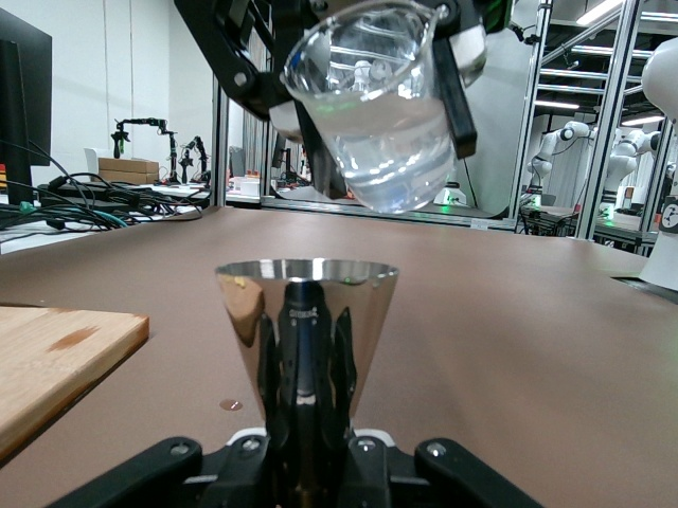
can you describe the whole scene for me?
a black gripper at the bottom holds a shiny metal cup over a brown tabletop, while another gripper above tilts a clear container of liquid toward it. there's a wooden board on the left and a tangle of black cables behind it. in the background there are metal frames and several robot arms in what looks like a lab.
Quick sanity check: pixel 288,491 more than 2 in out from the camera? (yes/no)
yes
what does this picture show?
two robot grippers over a brown table, one holding a shiny metal cup and the other tipping a clear container of liquid above it.
